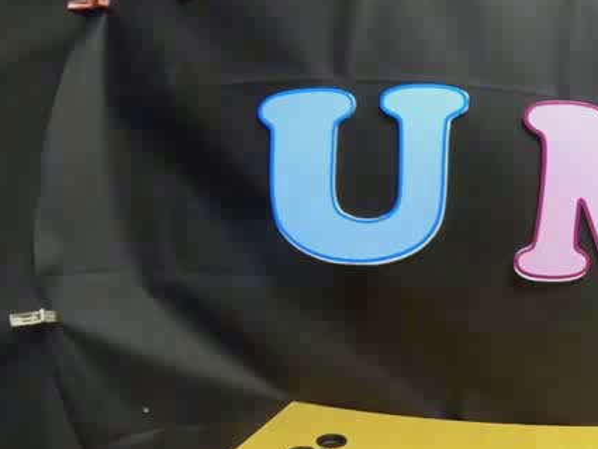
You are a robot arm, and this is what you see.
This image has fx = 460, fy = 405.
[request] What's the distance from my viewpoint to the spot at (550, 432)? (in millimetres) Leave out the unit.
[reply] 596
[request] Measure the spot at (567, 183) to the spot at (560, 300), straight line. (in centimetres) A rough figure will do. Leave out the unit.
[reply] 21
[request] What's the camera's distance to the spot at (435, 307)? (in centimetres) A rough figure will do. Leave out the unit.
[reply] 69
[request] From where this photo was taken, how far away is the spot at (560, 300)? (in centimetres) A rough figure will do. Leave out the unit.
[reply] 60
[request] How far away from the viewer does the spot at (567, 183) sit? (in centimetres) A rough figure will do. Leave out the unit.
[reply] 58
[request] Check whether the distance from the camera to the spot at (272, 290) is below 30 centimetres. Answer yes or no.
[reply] No.
